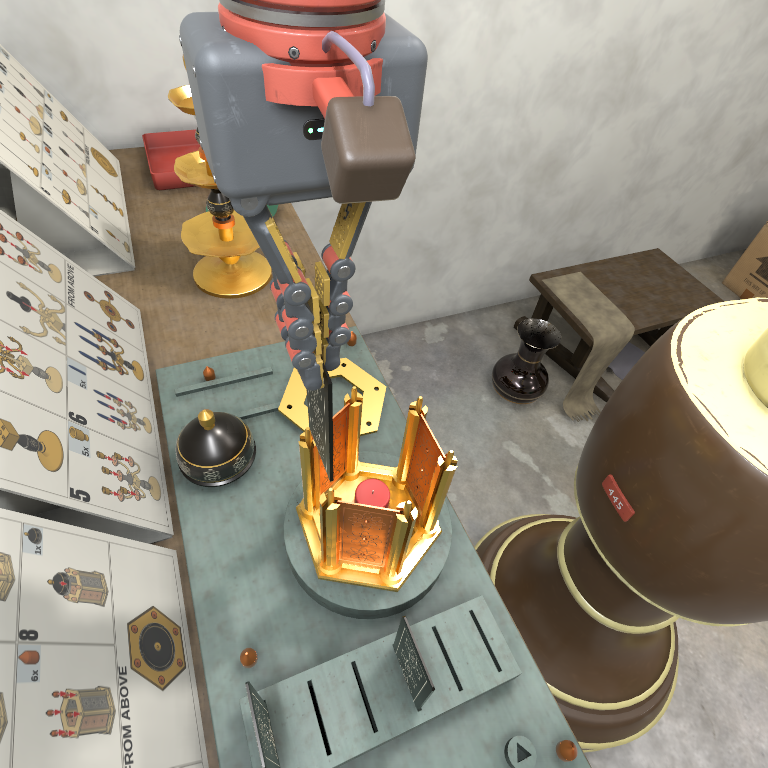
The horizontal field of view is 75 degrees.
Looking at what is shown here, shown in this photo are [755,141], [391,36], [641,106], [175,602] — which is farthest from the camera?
[755,141]

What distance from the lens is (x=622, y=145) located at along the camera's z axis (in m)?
1.820

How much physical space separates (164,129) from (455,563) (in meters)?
1.210

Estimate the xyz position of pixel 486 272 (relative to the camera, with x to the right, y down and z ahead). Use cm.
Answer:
(41.9, -45.6, 203.9)

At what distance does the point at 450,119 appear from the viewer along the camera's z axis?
4.867ft

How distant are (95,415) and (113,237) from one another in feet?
1.487

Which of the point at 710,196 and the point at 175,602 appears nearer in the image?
the point at 175,602

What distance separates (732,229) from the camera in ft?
8.243

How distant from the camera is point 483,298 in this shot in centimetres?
215.3

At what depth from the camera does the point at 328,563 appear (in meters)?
0.518

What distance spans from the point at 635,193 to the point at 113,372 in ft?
6.873

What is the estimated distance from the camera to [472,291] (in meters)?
2.092

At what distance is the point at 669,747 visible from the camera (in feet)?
3.901

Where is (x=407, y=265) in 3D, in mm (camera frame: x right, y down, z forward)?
(87, -438, 1844)

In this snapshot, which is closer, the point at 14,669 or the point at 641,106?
the point at 14,669

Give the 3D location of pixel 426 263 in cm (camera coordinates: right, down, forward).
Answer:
(16.0, -45.3, 187.3)

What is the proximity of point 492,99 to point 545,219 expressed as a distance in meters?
0.588

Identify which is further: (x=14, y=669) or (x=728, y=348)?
(x=728, y=348)

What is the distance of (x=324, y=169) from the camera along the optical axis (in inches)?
8.49

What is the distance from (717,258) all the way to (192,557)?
9.747 ft

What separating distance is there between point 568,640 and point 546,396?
100.7 centimetres

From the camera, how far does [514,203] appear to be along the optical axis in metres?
1.824

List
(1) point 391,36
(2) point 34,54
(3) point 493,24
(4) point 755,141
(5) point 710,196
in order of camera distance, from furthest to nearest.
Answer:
1. (5) point 710,196
2. (4) point 755,141
3. (3) point 493,24
4. (2) point 34,54
5. (1) point 391,36
